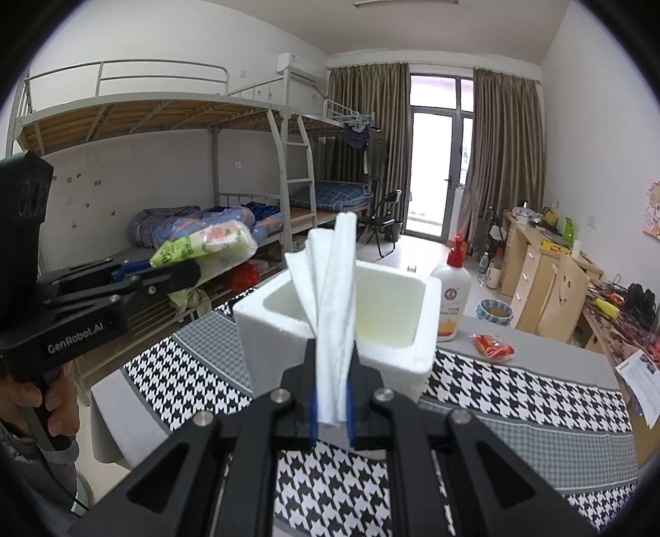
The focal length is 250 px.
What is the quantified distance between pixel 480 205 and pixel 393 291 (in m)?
3.270

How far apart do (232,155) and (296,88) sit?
1.501m

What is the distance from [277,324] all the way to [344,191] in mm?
3308

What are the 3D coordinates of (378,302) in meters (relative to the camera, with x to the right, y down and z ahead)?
(0.061, 0.027, 0.324)

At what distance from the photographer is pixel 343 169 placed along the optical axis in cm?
369.4

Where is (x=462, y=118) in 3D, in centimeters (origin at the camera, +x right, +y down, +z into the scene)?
(185.7, -229.9, 266.1)

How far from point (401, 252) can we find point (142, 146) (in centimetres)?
302.2

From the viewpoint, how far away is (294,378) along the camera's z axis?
0.089m

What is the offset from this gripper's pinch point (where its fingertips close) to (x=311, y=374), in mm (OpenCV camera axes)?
(-8, -2, -40)

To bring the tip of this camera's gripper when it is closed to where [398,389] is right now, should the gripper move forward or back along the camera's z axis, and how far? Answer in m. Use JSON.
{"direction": "forward", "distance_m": 0.041}

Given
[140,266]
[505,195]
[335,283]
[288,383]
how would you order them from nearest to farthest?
1. [288,383]
2. [335,283]
3. [140,266]
4. [505,195]

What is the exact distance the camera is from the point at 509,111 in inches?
83.55

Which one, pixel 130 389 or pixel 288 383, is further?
pixel 130 389

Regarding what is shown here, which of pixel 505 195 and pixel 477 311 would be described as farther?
pixel 505 195

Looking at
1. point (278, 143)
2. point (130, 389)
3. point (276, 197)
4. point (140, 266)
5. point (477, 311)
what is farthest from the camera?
point (276, 197)

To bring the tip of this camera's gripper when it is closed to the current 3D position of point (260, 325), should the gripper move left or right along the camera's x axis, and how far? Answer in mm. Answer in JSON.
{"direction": "left", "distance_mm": 60}

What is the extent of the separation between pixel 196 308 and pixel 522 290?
2.286 m

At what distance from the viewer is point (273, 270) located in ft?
7.505

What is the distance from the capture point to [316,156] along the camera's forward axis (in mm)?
3647

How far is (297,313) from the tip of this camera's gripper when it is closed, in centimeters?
18.0

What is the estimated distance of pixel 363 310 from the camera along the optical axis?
1.104ft

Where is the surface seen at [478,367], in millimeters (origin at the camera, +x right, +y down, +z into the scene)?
(252, 145, 359)

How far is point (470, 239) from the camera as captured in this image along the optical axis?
2.912m

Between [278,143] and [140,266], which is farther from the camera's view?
[278,143]

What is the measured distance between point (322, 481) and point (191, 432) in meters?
0.228

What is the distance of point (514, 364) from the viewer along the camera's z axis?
34.9cm

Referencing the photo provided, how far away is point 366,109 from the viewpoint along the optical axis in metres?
3.113
